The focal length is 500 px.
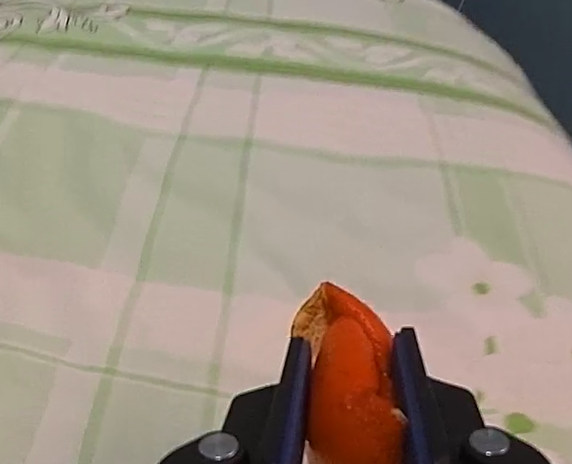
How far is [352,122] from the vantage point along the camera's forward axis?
345 millimetres

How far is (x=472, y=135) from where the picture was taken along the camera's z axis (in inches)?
13.72

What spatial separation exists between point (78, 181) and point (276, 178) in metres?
0.118

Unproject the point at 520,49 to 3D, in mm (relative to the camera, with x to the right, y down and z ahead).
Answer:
(602, -482, 1138)

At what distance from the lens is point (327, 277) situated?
0.821 ft

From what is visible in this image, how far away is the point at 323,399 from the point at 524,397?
0.478 feet

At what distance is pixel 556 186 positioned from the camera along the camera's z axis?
31.7 cm

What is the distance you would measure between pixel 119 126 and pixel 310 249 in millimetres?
152

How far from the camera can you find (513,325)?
9.14 inches

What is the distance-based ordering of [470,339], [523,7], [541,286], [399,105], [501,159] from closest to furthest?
[470,339] → [541,286] → [501,159] → [399,105] → [523,7]

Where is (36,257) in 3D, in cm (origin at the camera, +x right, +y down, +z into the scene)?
(-12.6, 1.3, 22.8)

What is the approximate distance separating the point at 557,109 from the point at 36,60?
3.353ft

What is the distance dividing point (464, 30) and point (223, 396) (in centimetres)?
50.2

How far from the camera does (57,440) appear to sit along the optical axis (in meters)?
0.165

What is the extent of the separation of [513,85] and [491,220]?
0.743ft

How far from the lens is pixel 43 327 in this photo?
7.95 inches

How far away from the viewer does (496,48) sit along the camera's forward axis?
0.526 meters

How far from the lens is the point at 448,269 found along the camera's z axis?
25.8 centimetres

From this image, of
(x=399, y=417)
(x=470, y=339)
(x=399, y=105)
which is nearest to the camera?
(x=399, y=417)

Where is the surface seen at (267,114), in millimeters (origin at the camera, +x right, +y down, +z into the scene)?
(-14, -82, 342)

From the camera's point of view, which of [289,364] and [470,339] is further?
[470,339]

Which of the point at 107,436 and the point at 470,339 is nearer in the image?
the point at 107,436

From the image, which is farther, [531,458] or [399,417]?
[399,417]
